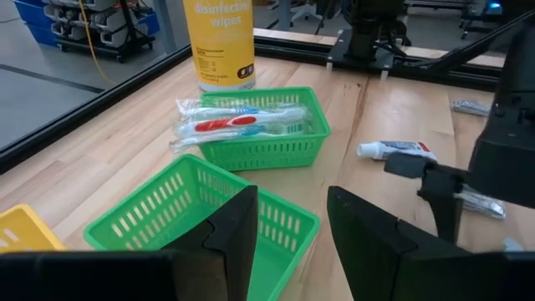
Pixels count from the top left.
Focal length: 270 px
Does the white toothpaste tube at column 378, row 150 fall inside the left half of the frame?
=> no
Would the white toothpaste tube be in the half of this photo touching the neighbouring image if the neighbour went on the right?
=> yes
